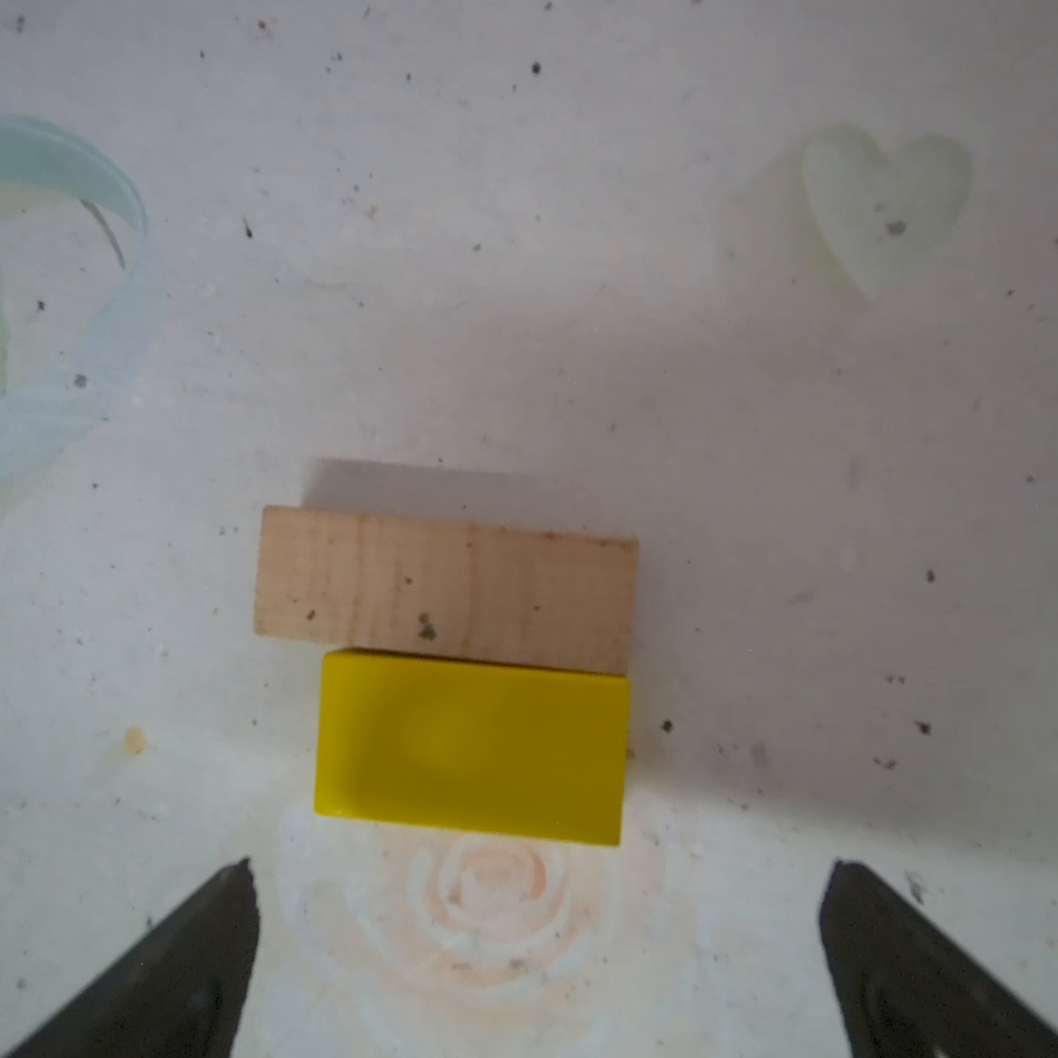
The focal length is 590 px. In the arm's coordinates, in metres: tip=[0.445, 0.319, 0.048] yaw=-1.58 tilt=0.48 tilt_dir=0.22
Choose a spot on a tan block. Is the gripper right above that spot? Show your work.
Tan block: pixel (444, 588)
Spot straight below the gripper: (546, 844)
Gap right in the picture: about -0.020 m
Gap up in the picture: about 0.045 m
Picture right, in the arm's axes = (cos(yaw), sin(yaw)) = (cos(-1.58), sin(-1.58)) = (-0.009, -1.000)
Picture up, in the arm's axes = (-sin(yaw), cos(yaw)) = (1.000, -0.009)
Move = gap right * picture right + gap up * picture up = -0.020 * (-0.009, -1.000) + 0.045 * (1.000, -0.009) = (0.045, 0.020) m
Goal = tip + move = (0.445, 0.319) + (0.045, 0.020) = (0.490, 0.339) m
Length of the move = sqrt(0.045^2 + 0.020^2) = 0.049 m
Lined up (within 0.02 m)? 0.049 >= 0.02, so no
